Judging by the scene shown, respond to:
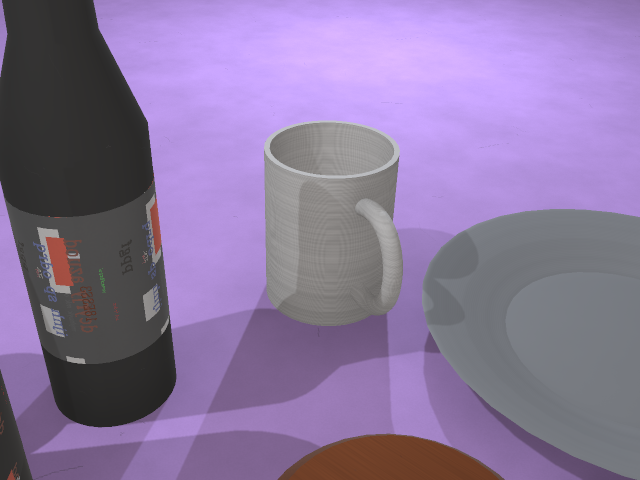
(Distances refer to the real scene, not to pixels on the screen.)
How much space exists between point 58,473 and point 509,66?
0.66 meters

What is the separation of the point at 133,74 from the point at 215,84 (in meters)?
0.09

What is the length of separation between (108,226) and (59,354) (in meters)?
0.07

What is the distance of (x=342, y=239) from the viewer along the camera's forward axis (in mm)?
362

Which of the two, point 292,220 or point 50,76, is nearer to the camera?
point 50,76

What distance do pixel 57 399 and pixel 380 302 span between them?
163 millimetres

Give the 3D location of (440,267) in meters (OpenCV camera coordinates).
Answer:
(0.071, 0.016, 0.410)

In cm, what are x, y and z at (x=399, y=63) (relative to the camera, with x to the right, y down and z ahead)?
(9.1, -20.1, 78.9)

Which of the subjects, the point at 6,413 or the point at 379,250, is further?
the point at 379,250

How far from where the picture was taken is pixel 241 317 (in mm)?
397

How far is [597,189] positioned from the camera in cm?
54.2

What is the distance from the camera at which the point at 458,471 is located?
6.31 inches

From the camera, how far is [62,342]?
0.30 m

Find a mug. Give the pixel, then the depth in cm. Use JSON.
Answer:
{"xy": [331, 222], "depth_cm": 35.6}

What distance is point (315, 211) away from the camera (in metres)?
0.35

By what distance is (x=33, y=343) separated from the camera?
0.37 metres

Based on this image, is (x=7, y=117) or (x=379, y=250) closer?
(x=7, y=117)

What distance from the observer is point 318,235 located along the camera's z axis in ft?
1.18
